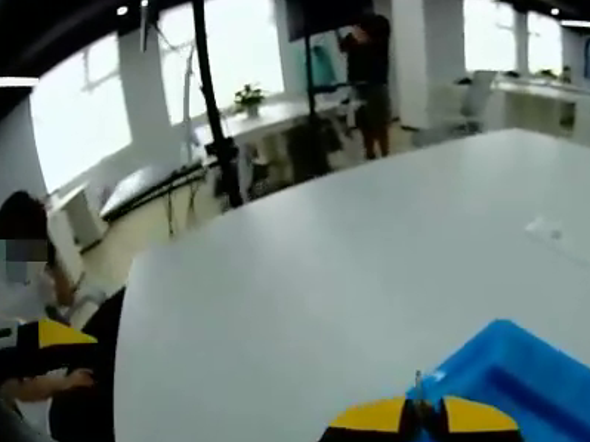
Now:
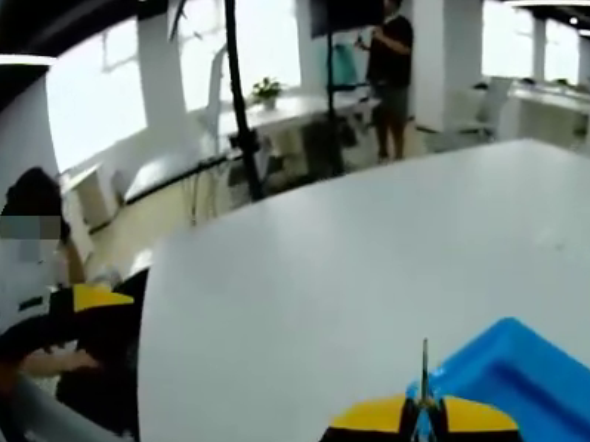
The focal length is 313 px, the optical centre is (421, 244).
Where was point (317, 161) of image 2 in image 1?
[302, 167]
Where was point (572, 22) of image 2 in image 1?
[554, 13]
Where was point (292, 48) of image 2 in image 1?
[272, 54]
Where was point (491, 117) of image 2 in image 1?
[476, 111]
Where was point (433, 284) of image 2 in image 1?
[420, 286]
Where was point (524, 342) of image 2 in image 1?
[522, 347]
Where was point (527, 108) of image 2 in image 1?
[512, 100]
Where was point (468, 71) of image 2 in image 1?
[450, 67]
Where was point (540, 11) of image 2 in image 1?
[520, 3]
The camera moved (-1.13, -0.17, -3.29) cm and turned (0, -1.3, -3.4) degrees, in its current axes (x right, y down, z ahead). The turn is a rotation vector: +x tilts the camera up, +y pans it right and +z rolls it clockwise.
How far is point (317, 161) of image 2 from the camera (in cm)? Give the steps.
Match in image 1: (302, 167)
Lens distortion: too large to triangulate
Depth ≈ 233.2 cm
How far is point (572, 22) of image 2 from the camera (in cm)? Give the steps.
Match in image 1: (554, 13)
Lens distortion: too large to triangulate
Depth ≈ 405.4 cm
